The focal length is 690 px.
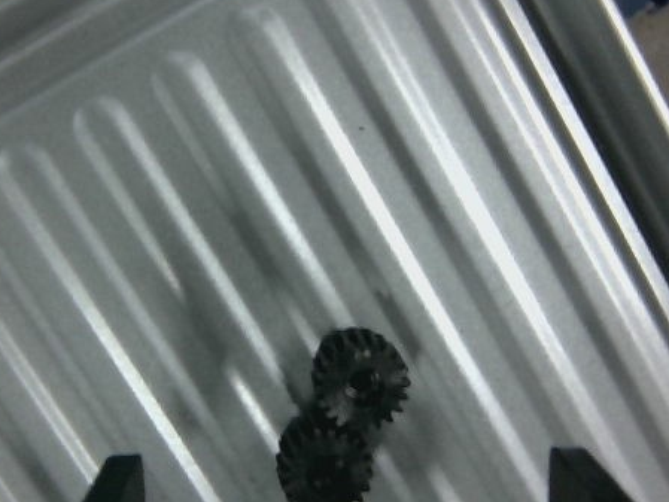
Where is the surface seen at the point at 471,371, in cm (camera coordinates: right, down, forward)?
(3.3, 2.9, 17.4)

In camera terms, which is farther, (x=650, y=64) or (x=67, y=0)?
(x=650, y=64)

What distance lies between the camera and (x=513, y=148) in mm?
167

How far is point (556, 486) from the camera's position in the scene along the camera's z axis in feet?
0.48

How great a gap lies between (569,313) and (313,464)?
72mm

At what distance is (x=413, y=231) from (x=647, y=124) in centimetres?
5.9

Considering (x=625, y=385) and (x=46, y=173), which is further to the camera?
(x=625, y=385)

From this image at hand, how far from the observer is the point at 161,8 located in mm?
153

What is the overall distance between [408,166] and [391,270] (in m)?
0.03

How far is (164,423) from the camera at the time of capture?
167mm

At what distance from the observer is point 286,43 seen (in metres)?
0.16

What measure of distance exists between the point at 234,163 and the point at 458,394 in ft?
0.26

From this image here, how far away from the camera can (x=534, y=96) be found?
0.17m

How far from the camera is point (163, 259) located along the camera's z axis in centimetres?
16.1

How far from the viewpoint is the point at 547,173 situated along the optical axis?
0.17 meters

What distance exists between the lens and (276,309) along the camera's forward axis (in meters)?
0.17

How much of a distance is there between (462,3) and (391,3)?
0.02 metres

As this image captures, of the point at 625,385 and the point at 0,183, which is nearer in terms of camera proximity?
the point at 0,183

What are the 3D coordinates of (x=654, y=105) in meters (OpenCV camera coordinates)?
(0.072, -0.033, 0.160)

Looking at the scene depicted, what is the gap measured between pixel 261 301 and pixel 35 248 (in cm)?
5.4

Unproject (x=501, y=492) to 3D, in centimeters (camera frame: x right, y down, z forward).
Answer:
(4.1, 6.0, 17.9)
